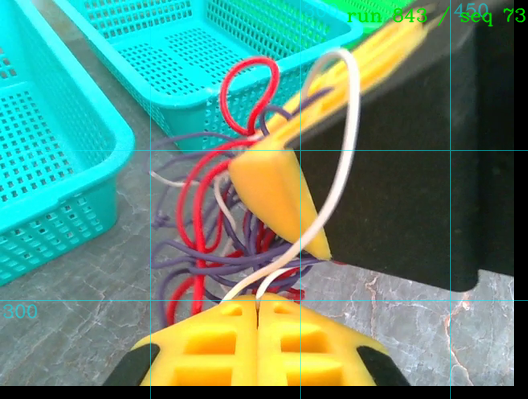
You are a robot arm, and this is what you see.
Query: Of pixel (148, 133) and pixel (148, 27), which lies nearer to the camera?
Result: I'd say pixel (148, 133).
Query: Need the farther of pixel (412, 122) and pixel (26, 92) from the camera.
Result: Pixel (26, 92) is further away.
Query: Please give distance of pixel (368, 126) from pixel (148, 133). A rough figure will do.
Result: Best guess: 355 mm.
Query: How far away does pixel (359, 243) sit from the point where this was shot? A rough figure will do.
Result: That's 79 mm.
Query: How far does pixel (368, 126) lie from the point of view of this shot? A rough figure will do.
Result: Pixel (368, 126) sits about 60 mm away.
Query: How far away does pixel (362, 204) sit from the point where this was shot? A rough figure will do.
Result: Roughly 71 mm.
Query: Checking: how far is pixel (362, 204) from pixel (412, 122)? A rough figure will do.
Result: Straight line: 22 mm.
